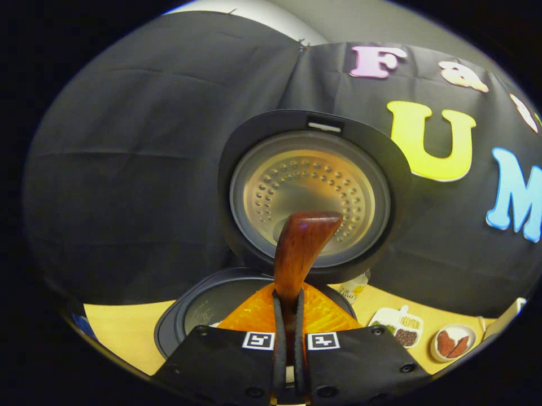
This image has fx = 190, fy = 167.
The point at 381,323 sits 282 mm from the camera.
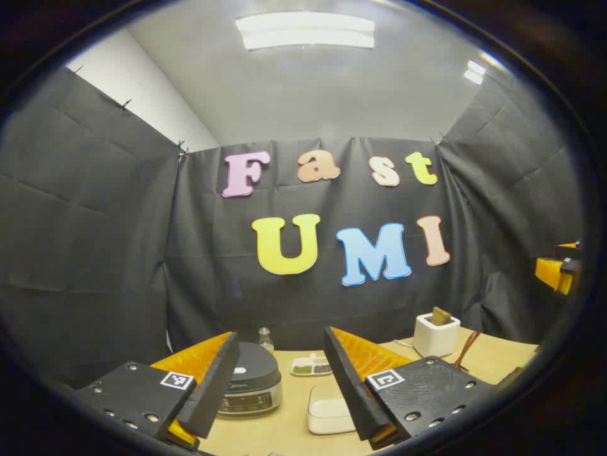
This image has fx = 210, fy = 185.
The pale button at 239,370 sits 340 mm from the camera.
